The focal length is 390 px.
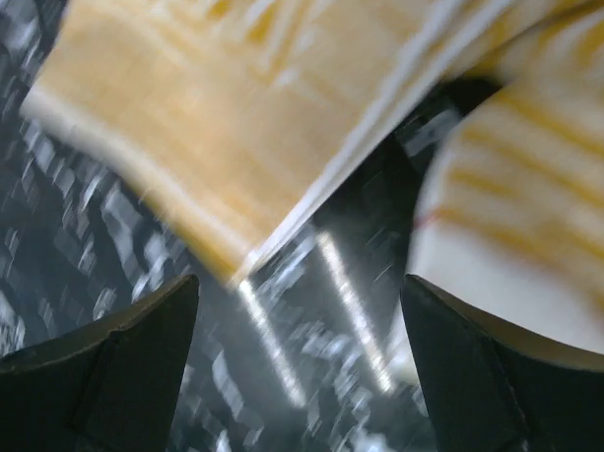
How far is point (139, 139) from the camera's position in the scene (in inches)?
8.76

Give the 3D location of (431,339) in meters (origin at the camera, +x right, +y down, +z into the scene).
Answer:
(0.039, 0.034, 0.115)

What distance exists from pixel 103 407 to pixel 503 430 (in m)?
0.080

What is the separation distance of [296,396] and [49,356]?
0.194 meters

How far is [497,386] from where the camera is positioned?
0.076 m

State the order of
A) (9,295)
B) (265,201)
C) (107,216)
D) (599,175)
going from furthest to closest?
(9,295) > (107,216) > (265,201) > (599,175)

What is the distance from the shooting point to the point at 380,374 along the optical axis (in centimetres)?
21.0

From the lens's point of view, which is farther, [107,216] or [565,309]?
[107,216]

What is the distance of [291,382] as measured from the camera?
239 millimetres

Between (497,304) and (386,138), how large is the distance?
88 mm

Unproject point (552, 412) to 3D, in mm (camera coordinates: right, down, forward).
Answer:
(39, 29, 59)

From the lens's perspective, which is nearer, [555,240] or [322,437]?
[555,240]

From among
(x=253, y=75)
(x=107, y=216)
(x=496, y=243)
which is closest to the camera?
(x=496, y=243)

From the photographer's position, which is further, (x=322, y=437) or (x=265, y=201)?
(x=322, y=437)

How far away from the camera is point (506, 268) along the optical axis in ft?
0.544

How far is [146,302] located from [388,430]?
0.174 metres

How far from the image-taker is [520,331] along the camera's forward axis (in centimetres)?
8.8

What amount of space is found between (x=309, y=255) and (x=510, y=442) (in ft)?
0.463

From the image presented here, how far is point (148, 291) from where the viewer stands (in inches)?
10.54

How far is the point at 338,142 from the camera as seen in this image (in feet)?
0.594

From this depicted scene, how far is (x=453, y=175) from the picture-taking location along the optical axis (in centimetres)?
16.5

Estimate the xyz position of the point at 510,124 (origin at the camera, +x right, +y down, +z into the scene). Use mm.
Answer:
(82, -40, 151)

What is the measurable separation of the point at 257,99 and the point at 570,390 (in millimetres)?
171
